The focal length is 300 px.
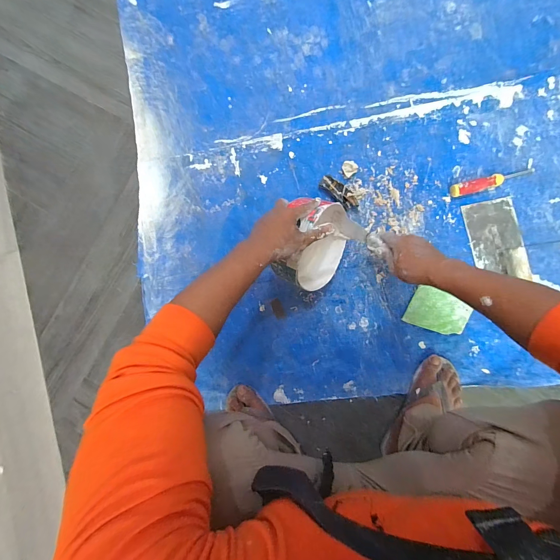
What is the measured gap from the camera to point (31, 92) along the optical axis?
0.76m

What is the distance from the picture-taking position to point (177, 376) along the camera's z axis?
0.32m

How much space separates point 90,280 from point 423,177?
832 millimetres

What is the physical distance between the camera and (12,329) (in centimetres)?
74.2

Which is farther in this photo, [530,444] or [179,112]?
[179,112]

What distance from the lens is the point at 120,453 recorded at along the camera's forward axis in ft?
0.81

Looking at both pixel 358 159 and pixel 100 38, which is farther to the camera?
pixel 100 38

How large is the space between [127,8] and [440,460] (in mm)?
1152

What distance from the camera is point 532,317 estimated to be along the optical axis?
351mm

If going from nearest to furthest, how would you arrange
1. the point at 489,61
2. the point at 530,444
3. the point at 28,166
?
the point at 530,444 → the point at 489,61 → the point at 28,166

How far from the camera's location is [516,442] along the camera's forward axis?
300 mm

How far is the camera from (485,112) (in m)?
0.67

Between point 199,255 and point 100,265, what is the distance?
0.26 meters

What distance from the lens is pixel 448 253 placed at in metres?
0.67

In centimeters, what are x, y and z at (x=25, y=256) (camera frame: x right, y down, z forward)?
(-65.4, -6.0, 75.9)

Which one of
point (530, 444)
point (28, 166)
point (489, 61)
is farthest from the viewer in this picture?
point (28, 166)

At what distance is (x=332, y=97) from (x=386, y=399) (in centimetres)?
71.0

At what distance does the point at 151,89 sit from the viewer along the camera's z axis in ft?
2.43

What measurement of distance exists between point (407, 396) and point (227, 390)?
407 millimetres

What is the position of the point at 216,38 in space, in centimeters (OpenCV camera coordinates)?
(-15.8, -59.7, 73.1)

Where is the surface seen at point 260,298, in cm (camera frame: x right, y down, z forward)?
(-4.6, 4.5, 69.8)

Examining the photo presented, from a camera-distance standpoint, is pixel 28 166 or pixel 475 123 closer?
pixel 475 123

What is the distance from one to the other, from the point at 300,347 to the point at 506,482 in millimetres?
434
